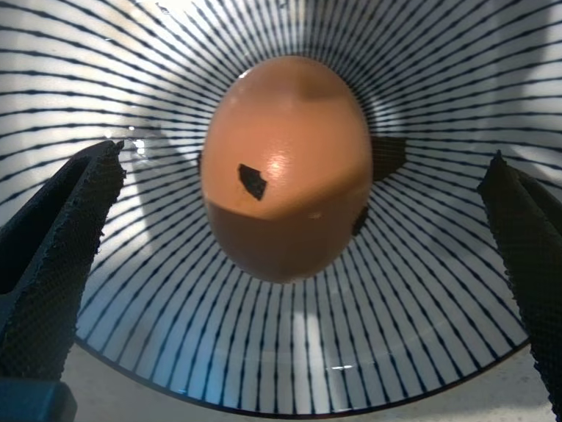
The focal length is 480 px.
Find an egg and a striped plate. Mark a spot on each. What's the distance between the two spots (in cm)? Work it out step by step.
Egg: pixel (286, 163), depth ≈ 10.2 cm
Striped plate: pixel (498, 31), depth ≈ 12.6 cm
Gap across the image ≈ 6.9 cm
Depth gap = 12.6 - 10.2 = 2.4 cm
Distance = √(gap across the image² + depth gap²) = √(6.9² + 2.4²) = 7.3 cm
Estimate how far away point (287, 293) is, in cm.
16.4
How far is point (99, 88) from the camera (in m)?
0.137
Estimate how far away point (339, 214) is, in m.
0.110
